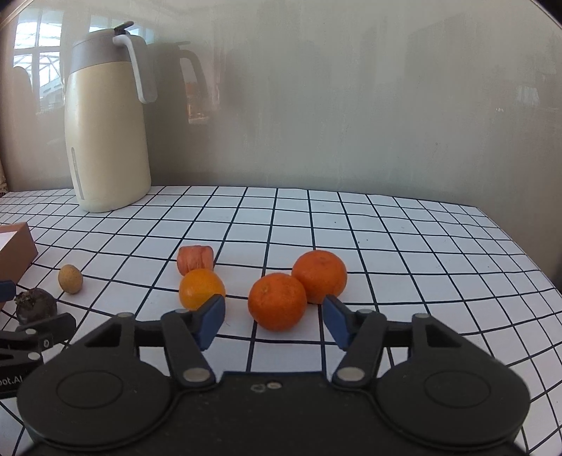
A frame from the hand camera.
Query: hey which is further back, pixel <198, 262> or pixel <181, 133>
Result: Pixel <181, 133>
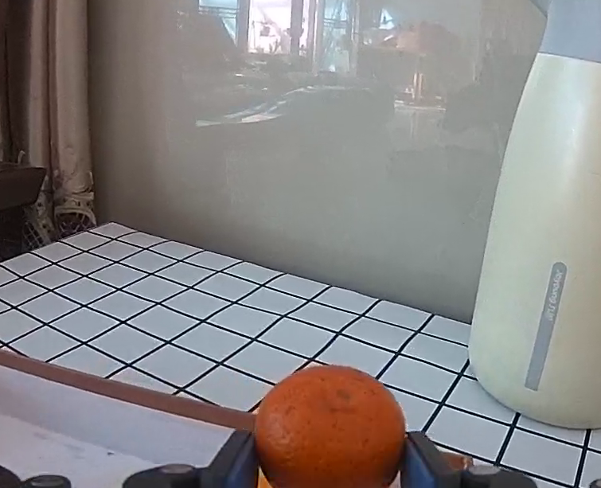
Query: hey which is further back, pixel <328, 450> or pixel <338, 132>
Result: Pixel <338, 132>
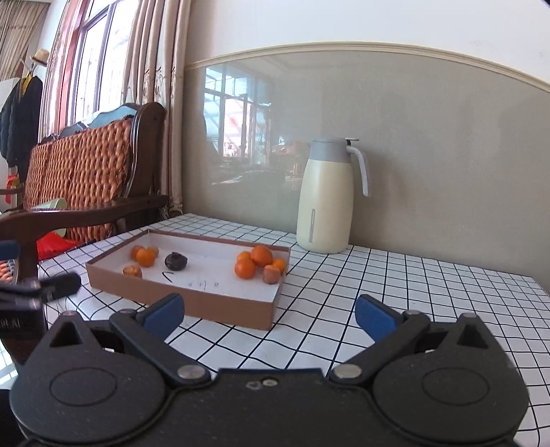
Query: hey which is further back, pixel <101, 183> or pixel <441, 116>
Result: Pixel <101, 183>
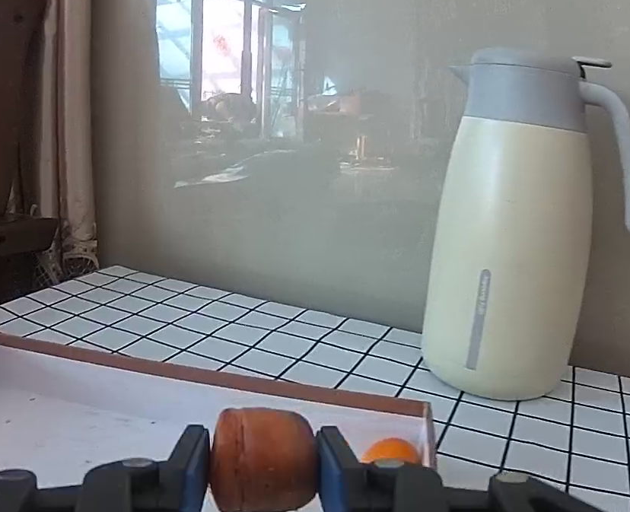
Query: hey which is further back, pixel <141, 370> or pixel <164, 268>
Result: Pixel <164, 268>
